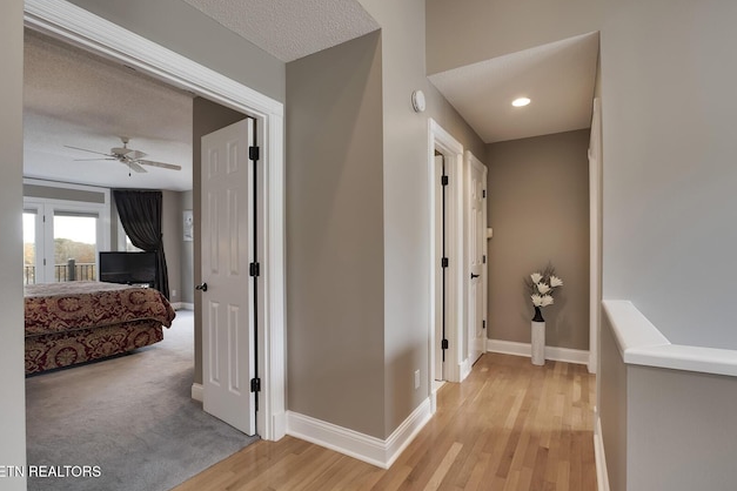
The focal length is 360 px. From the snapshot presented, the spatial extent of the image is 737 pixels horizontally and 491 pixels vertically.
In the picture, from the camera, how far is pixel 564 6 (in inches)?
80.8

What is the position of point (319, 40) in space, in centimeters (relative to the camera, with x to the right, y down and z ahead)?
(-29, -119, 205)

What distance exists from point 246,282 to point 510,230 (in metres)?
2.90

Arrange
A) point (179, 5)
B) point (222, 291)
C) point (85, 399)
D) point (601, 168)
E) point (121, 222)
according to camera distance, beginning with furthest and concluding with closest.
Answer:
point (121, 222)
point (85, 399)
point (222, 291)
point (601, 168)
point (179, 5)

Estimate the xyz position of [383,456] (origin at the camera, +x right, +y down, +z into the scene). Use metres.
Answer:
(0.08, 1.15, 1.94)

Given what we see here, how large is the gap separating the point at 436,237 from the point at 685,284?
173 cm

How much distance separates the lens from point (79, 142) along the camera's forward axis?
167 inches

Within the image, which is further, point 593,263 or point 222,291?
point 593,263

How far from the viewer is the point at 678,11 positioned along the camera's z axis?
1.78 m

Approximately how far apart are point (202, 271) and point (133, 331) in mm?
2333

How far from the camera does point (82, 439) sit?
2.23 meters

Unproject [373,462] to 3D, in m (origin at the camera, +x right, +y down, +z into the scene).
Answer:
(0.03, 1.19, 1.96)

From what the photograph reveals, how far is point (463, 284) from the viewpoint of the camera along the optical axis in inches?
128

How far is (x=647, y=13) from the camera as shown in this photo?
6.05ft

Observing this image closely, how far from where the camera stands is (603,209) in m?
1.93

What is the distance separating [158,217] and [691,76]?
795 cm

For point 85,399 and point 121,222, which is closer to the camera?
point 85,399

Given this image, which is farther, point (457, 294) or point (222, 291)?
point (457, 294)

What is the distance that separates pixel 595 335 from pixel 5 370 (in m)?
3.61

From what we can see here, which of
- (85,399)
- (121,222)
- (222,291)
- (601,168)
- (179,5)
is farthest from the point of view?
(121,222)

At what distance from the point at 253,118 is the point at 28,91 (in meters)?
2.09

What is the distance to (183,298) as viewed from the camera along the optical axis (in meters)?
7.41

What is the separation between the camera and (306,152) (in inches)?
87.5
